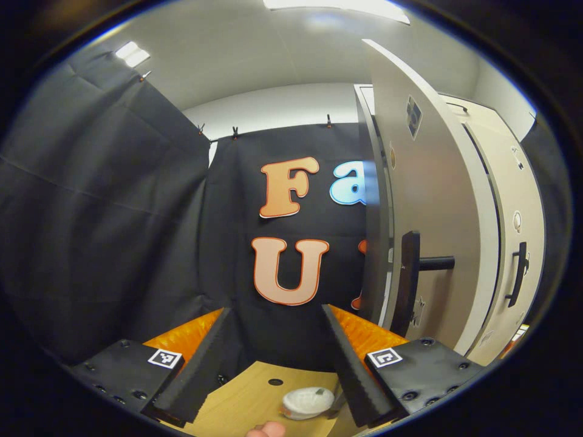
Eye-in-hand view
[request] Depth comparison between pixel column 111, row 241 and pixel column 306, row 362: which is farther?
[reply] Pixel column 306, row 362.
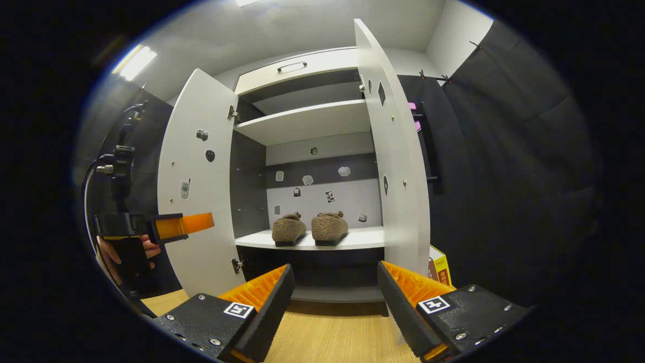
[request] Depth comparison between the shoe cabinet at column 303, row 69 and pixel column 268, row 262: which is farther?
[reply] Pixel column 268, row 262.
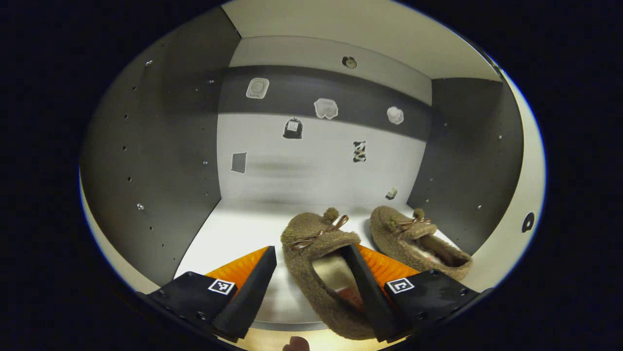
[request] Depth comparison between pixel column 435, row 202 and the white shelf at column 229, row 234: which is farther?
[reply] Pixel column 435, row 202.
